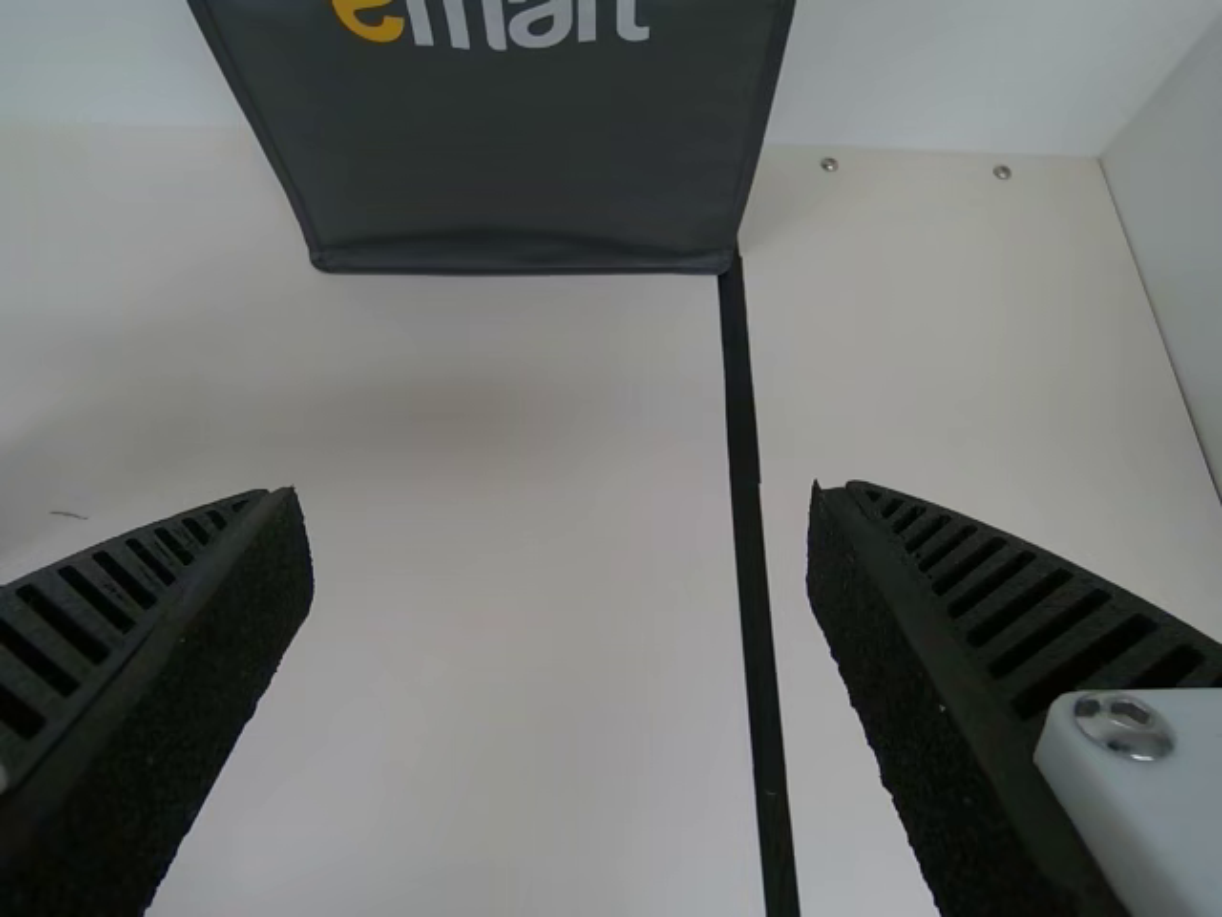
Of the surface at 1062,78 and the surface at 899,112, the surface at 1062,78 is higher.
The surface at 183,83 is 4 cm above the table.
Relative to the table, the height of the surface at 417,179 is 9 cm.
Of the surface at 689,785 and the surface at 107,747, the surface at 107,747 is higher.
